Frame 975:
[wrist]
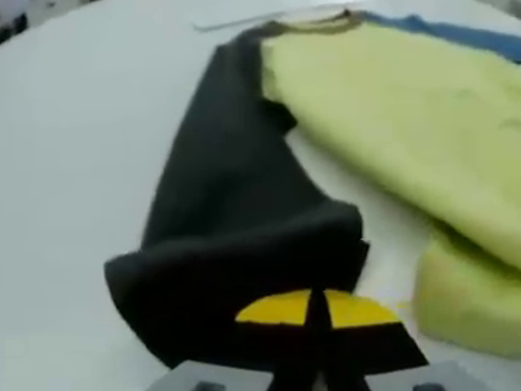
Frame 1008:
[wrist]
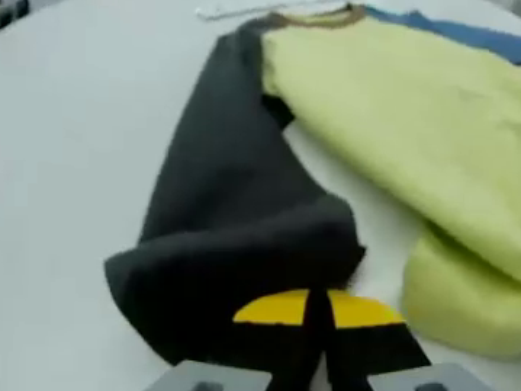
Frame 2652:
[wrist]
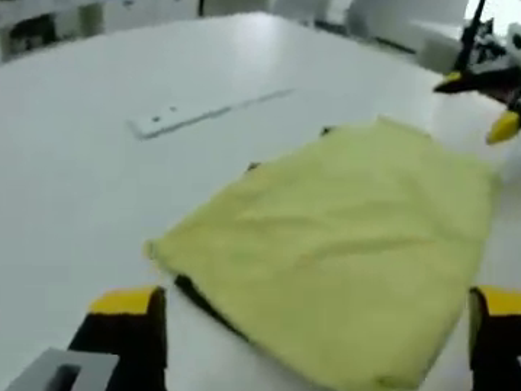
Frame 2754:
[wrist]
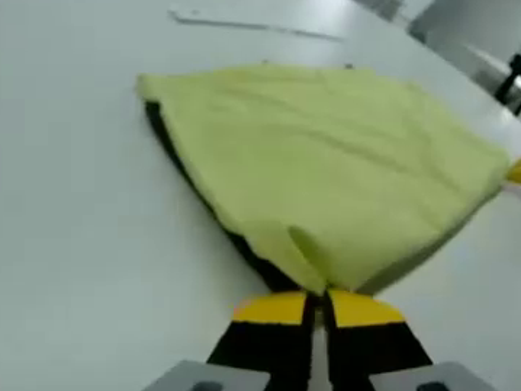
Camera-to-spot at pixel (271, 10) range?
46.4 cm
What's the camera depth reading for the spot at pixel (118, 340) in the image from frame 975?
12.0 cm
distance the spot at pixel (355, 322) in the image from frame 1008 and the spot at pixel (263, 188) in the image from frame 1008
9.6 cm
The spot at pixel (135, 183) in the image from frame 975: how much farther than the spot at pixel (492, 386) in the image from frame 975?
9.8 cm
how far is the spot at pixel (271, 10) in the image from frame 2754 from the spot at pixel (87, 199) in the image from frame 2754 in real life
46.3 cm
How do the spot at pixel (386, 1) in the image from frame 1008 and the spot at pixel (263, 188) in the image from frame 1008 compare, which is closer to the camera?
The spot at pixel (263, 188) in the image from frame 1008
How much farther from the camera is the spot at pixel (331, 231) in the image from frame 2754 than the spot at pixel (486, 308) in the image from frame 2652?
6.3 cm
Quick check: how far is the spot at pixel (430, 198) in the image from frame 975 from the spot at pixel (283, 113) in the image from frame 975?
12.1 cm
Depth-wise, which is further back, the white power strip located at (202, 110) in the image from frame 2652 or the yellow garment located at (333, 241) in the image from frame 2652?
The white power strip
